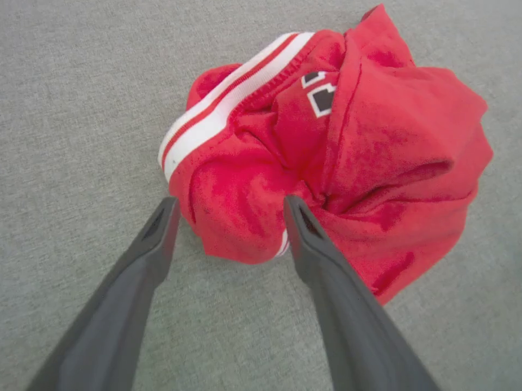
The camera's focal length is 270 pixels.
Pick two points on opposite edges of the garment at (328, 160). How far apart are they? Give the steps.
True span ≈ 15.9 cm
Endpoints: (226, 65), (436, 260)
Apparent span = √((436 - 226)² + (260 - 65)²) = 287 px
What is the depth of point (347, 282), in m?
0.068
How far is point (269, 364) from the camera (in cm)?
13.7
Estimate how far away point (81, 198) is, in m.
0.146
